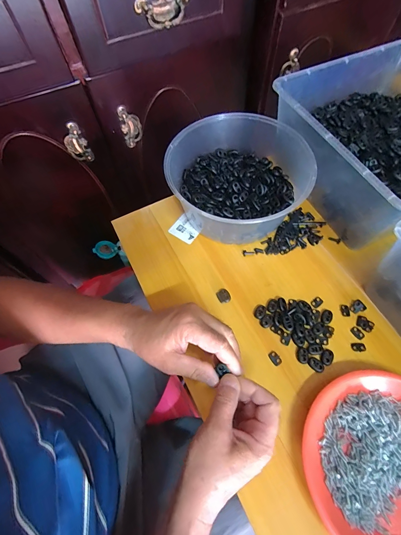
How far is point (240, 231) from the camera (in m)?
0.421
